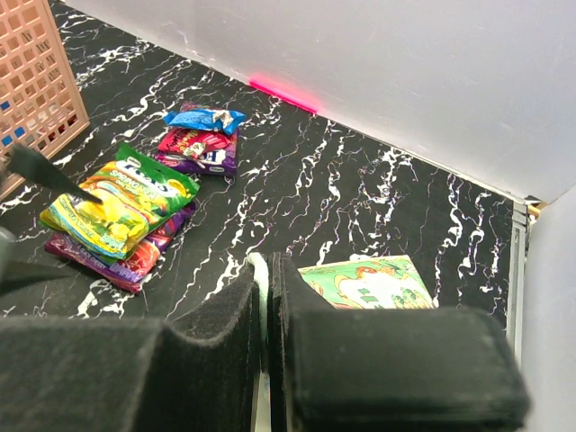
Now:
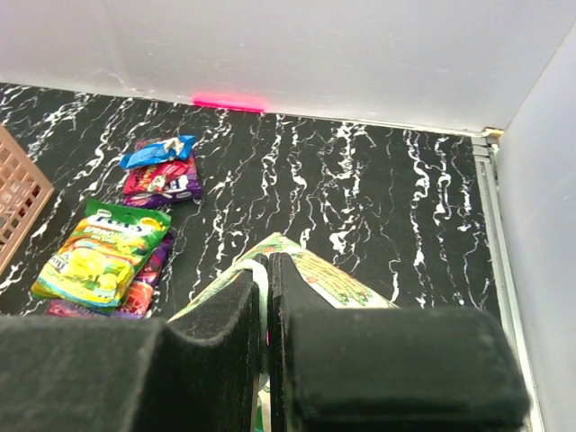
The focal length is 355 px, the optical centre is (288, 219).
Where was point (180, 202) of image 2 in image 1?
[210, 175]
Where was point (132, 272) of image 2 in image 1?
[146, 230]
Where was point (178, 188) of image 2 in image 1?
[213, 161]
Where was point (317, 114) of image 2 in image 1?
[368, 132]
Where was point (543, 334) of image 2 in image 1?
[543, 423]
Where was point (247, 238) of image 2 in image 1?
[267, 232]
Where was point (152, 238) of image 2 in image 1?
[175, 201]
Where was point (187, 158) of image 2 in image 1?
[231, 134]
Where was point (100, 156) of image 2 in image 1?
[144, 106]
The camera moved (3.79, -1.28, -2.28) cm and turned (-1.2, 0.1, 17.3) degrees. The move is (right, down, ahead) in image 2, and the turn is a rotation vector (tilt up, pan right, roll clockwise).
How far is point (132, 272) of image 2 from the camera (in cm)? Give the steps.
Match in image 1: (146, 230)
Lens distortion: small
With the camera's turn undone = (146, 230) rotated by (1.2, -0.1, -17.3) degrees = (154, 264)
Shift in x = 154 - 132 = 22 px
Pixels from centre = 154 - 288 = -134 px
Depth = (focal length · move right - pixels from centre · move ahead) / shift = (355 · 3.79 - (-134) · (-2.28)) / 22 = (1345.45 - 305.52) / 22 = 1039.93 / 22 = 47.3 cm
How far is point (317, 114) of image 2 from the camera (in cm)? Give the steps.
Match in image 1: (368, 132)
Lens distortion: small
With the camera's turn undone = (368, 132) rotated by (1.2, -0.1, -17.3) degrees = (337, 104)
Shift in x = 337 - 317 = 20 px
Pixels from centre = 337 - 288 = 49 px
Depth = (focal length · move right - pixels from centre · move ahead) / shift = (355 · 3.79 - 49 · (-2.28)) / 20 = (1345.45 - (-111.72)) / 20 = 1457.17 / 20 = 72.9 cm
